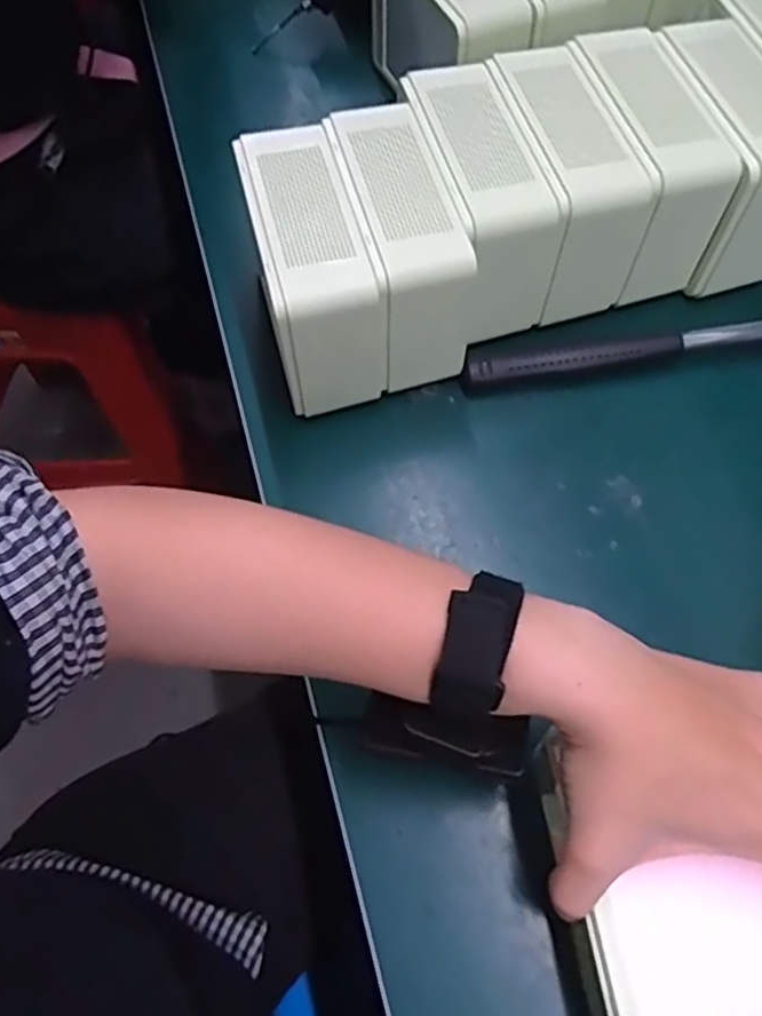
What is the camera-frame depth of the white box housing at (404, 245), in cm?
45.3
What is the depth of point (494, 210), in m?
0.428
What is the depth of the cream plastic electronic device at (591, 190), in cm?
46.4
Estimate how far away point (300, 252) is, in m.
0.413
